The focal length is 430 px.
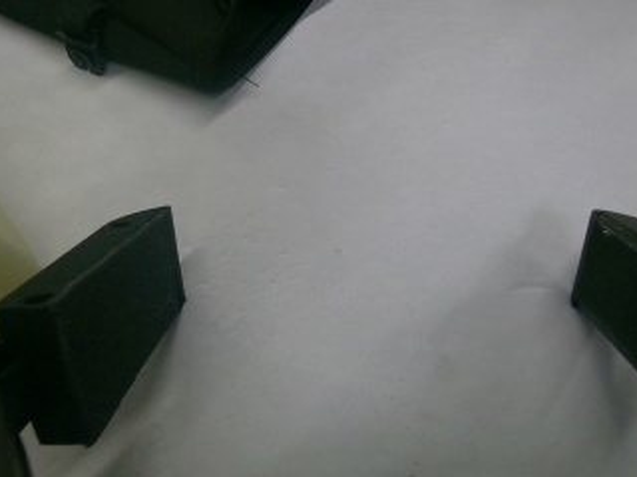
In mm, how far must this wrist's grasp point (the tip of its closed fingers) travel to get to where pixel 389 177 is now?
18

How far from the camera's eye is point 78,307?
6.4cm

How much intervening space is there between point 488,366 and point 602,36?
114 mm

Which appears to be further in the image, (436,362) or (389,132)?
(389,132)

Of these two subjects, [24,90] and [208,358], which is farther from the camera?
[24,90]

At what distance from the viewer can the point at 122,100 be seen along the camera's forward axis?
0.412 feet

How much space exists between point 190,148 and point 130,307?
0.183 feet

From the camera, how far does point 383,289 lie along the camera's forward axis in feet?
0.33

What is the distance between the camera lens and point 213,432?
0.291 feet

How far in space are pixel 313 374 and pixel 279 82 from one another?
8.2 cm

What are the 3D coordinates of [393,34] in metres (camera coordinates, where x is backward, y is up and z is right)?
(-0.132, 0.063, 0.023)

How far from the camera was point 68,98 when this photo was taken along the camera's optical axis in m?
0.13

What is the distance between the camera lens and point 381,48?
0.427 feet

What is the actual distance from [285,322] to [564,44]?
12.0cm

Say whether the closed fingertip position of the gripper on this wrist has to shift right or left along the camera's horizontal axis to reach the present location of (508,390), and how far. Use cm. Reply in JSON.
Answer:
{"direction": "right", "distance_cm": 2.2}

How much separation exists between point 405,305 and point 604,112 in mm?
84

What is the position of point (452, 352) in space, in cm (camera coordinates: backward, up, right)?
(-9.2, -2.5, 2.9)

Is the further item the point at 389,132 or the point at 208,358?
the point at 389,132

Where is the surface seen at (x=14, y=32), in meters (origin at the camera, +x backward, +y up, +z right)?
(-0.138, 0.063, -0.092)

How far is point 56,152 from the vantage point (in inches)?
4.69

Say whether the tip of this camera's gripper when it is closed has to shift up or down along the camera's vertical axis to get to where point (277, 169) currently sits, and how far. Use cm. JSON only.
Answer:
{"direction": "up", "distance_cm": 2.0}

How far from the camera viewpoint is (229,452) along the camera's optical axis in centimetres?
8.7

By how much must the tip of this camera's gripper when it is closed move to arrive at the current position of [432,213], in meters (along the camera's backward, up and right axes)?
(0.004, 0.008, 0.010)

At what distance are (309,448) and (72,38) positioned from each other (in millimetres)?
122

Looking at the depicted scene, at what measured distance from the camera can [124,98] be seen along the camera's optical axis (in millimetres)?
126
